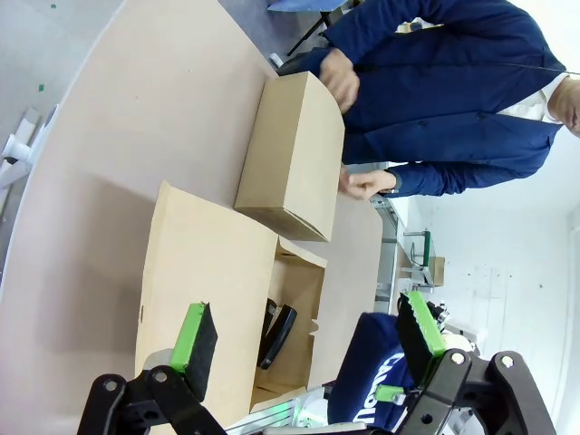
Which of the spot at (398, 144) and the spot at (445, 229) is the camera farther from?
the spot at (445, 229)
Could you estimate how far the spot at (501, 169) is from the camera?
0.733 m
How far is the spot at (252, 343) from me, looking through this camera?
0.385 m
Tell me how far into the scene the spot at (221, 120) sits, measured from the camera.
0.449 m
